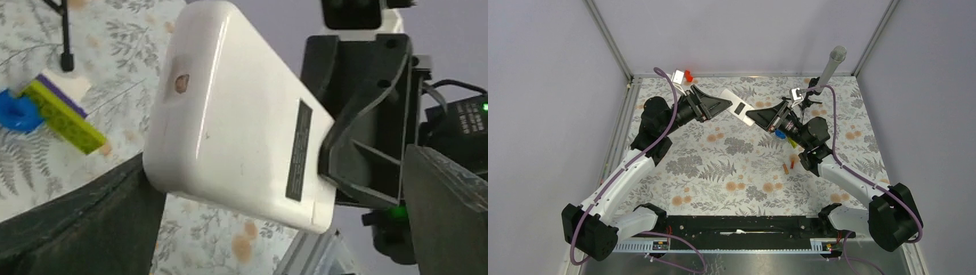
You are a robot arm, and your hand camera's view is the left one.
closer to fingertips, the remote control @ x=239, y=115 vs the yellow-green block @ x=65, y=115 ... the remote control
